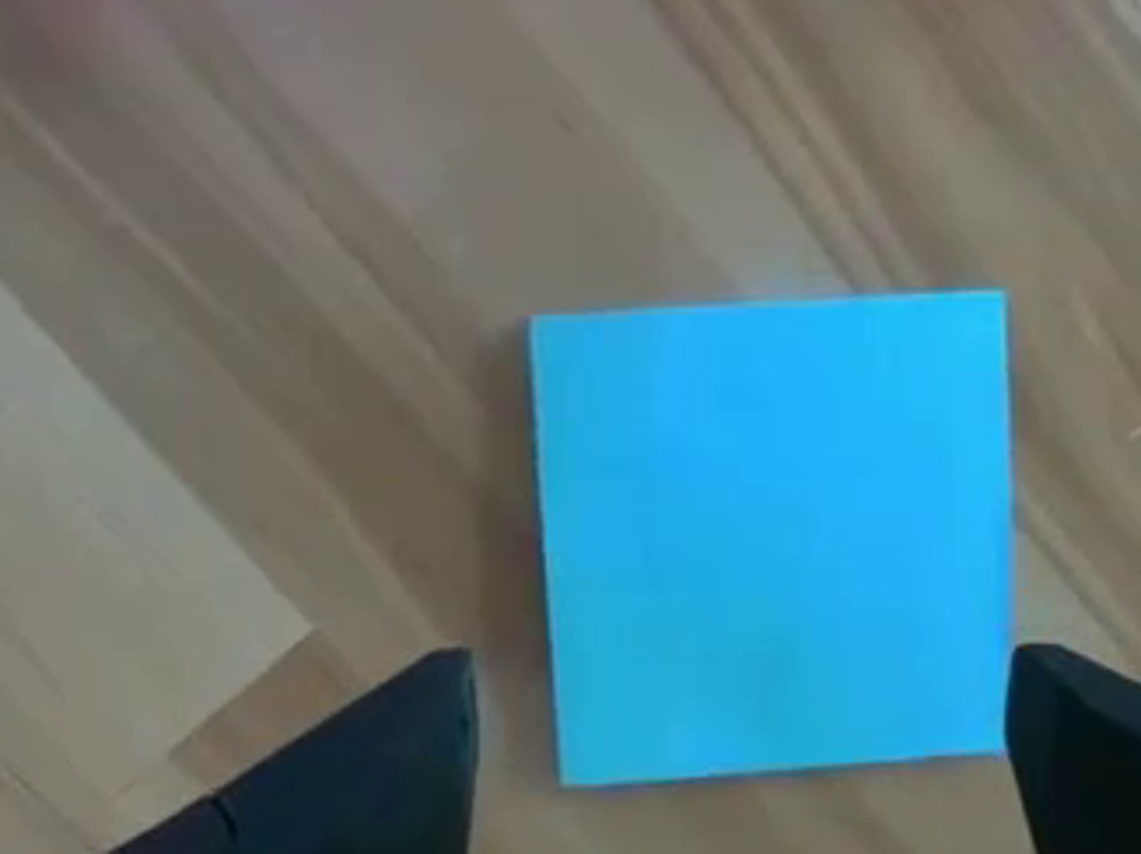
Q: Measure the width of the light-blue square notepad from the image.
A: 3.0 inches.
